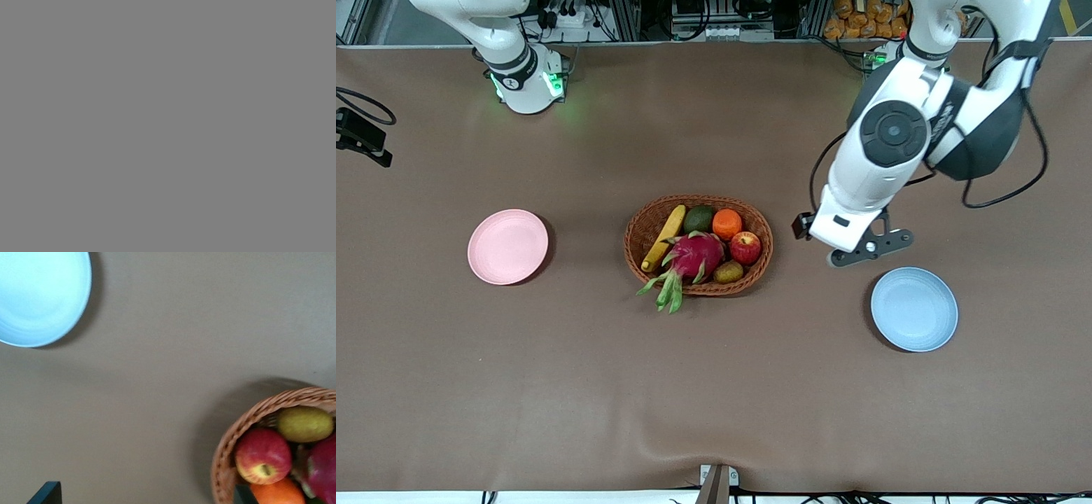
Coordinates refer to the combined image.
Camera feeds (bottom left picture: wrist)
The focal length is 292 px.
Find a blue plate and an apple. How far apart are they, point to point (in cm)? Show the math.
Blue plate: pixel (19, 275), depth ~ 40.5 cm
Apple: pixel (262, 456), depth ~ 36.1 cm
Difference in the image plane ~ 40.6 cm
Depth difference = 40.5 - 36.1 = 4.4 cm
Total distance = sqrt(difference in the image plane**2 + depth difference**2) = sqrt(40.6**2 + 4.4**2) = 40.8 cm
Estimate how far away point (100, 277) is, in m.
0.402
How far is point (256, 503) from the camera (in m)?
0.130
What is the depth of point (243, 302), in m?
0.395
